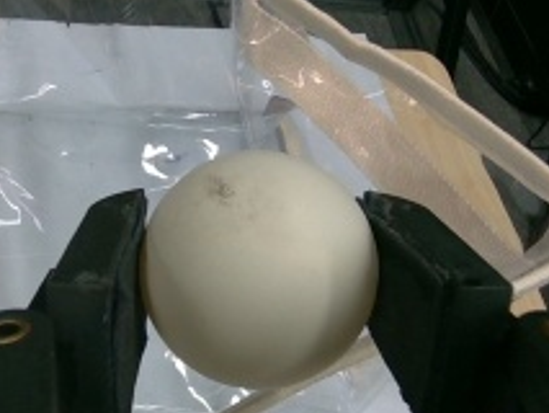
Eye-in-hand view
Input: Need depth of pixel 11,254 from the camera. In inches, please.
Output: 11.7
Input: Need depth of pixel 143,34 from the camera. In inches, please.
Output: 15.4
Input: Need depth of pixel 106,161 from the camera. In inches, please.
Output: 13.5
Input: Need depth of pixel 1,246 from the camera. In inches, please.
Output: 11.7
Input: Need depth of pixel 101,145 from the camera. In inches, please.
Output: 13.6
